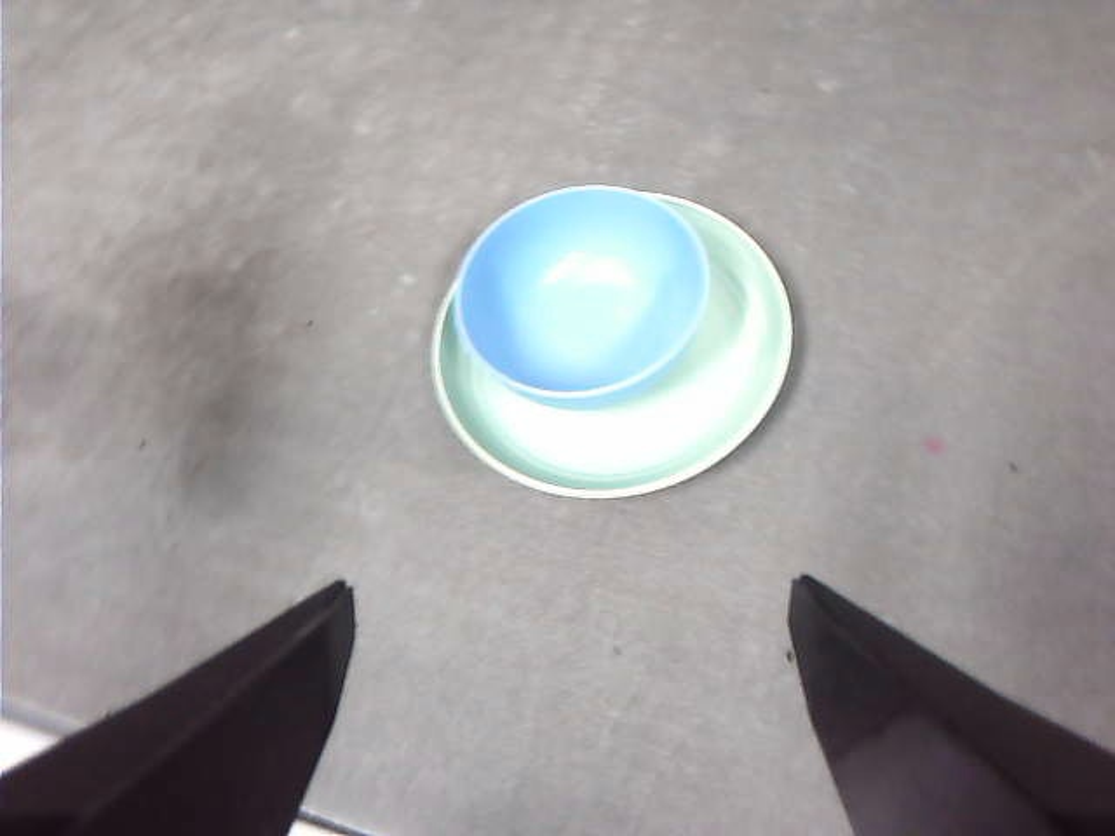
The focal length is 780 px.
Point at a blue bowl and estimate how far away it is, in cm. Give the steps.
Position in the image: (582, 293)
Opposite edges: (500, 373), (667, 207)
Apparent size = √((667 - 500)² + (373 - 207)²) = 235 px
Real size ≈ 13.2 cm
Distance = focal length × real size / apparent size = 780 × 13.2 / 235 = 43.8 cm
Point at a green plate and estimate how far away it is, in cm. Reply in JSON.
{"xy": [697, 427], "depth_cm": 42.5}
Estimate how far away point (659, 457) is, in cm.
42.1
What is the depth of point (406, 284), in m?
0.509
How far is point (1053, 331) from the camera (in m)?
0.429
